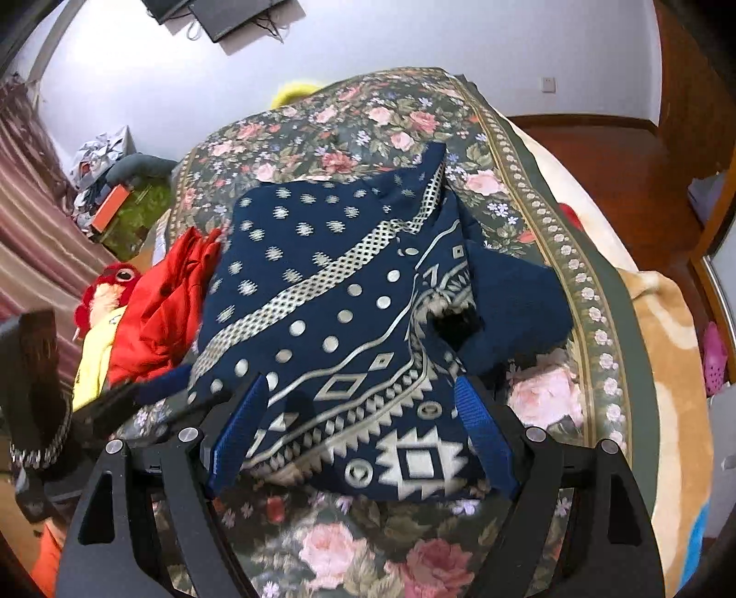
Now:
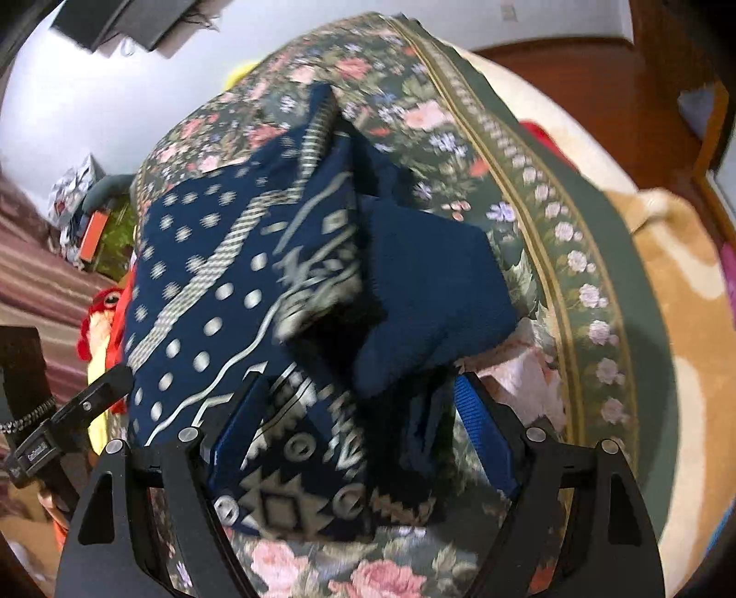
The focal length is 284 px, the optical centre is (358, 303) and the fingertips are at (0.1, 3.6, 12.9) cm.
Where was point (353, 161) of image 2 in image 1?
[455, 213]
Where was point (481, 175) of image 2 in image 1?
[528, 243]
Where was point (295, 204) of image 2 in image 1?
[415, 235]
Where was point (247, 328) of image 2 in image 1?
[378, 324]
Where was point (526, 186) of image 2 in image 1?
[563, 258]
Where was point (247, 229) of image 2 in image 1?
[378, 246]
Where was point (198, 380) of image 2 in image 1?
[324, 358]
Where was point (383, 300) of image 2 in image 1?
[482, 315]
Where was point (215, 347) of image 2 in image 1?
[344, 334]
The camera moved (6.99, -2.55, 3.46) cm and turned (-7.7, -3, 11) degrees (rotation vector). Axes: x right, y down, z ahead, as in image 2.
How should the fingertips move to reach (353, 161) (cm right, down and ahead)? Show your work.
Same point in image 1: (455, 213)
Lens distortion: too large to triangulate
Depth ≈ 14.7 cm
Right of the camera ≈ -0.3 cm
Down from the camera ≈ -8.1 cm
From the fingertips = (right, down, depth) - fingertips = (-0.3, -8.1, 14.7) - (0.1, 3.6, 12.9) = (-0.4, -11.7, 1.8) cm
Between the fingers? no
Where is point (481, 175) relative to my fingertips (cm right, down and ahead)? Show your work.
Same point in image 1: (528, 243)
Lens distortion: too large to triangulate
Depth ≈ 18.3 cm
Right of the camera ≈ 9.2 cm
Down from the camera ≈ -9.6 cm
From the fingertips = (right, down, depth) - fingertips = (9.2, -9.6, 18.3) - (0.1, 3.6, 12.9) = (9.1, -13.2, 5.4) cm
Between the fingers? no
